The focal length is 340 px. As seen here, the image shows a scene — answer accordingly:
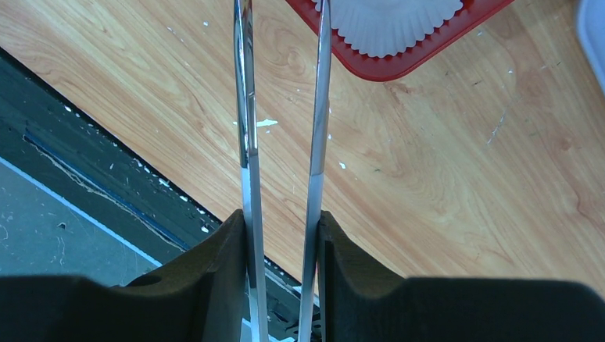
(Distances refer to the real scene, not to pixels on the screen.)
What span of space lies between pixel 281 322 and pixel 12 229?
353 mm

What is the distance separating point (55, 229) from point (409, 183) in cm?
40.1

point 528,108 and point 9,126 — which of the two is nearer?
point 528,108

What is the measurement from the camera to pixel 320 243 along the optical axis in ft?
0.331

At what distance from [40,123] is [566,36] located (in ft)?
1.259

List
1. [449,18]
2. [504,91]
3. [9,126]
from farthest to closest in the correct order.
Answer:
[9,126], [504,91], [449,18]

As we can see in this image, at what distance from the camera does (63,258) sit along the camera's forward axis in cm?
43.0

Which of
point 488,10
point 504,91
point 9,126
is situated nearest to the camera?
point 488,10

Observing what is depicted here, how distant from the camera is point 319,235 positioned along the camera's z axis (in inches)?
4.27

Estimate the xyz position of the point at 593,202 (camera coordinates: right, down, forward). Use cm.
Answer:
(19.9, 2.2, 23.1)

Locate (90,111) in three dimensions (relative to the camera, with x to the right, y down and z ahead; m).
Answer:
(-0.173, -0.049, 0.271)

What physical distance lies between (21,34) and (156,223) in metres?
0.193

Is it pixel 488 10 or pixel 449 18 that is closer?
pixel 488 10

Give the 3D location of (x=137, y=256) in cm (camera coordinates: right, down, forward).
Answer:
(-19.3, 10.1, 39.0)

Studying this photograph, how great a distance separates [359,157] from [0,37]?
0.913ft

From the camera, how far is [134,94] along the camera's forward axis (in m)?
0.252

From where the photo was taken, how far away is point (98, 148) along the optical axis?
0.966ft

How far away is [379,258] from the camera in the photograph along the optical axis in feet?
1.020

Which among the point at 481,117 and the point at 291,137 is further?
the point at 291,137

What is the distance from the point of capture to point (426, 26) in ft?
0.523

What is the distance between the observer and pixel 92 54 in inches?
9.34

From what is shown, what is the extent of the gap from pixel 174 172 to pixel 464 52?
239 millimetres

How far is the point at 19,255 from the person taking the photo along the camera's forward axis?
448mm
